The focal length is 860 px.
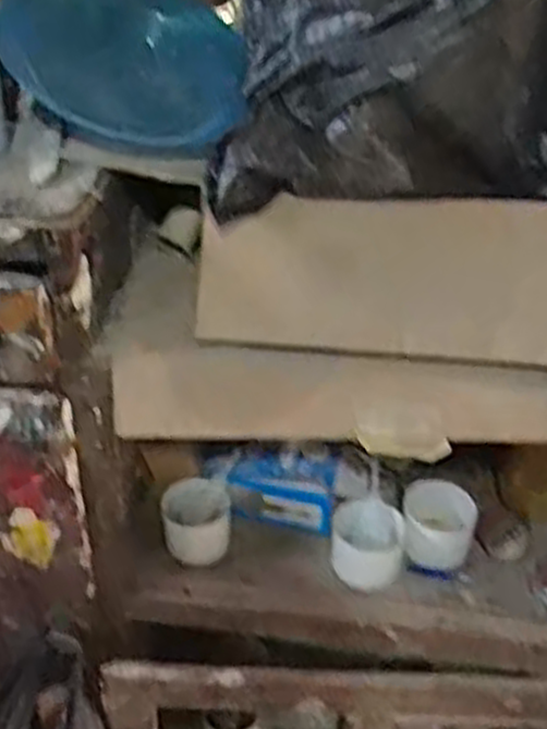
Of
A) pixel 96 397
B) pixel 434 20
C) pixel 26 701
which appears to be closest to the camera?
pixel 434 20

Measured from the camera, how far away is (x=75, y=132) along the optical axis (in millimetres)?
674

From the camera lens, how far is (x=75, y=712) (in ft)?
2.669

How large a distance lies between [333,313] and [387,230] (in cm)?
6.9

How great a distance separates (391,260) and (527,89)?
0.502 feet

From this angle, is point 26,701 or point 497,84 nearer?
point 497,84

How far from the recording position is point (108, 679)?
783mm

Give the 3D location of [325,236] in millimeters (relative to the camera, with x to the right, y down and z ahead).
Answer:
(35, -91, 619)

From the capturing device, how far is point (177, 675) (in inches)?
30.78

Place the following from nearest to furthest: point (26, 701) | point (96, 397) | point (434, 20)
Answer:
point (434, 20) → point (96, 397) → point (26, 701)

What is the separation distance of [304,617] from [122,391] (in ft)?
0.993

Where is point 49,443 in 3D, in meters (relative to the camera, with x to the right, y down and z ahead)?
(-0.184, 0.065, 0.687)

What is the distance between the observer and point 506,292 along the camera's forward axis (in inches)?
24.12

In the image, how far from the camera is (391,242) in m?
0.613

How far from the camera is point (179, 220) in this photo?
2.418ft

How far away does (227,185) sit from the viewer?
0.607 meters

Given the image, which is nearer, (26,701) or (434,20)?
(434,20)

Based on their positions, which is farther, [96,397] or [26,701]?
[26,701]

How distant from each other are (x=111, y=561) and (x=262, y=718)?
24.8cm

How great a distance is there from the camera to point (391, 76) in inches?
23.60

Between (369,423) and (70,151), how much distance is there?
0.312 m

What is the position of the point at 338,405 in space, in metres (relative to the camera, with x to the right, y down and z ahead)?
(0.045, 0.030, 0.636)

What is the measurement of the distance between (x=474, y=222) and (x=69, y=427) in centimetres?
34.3
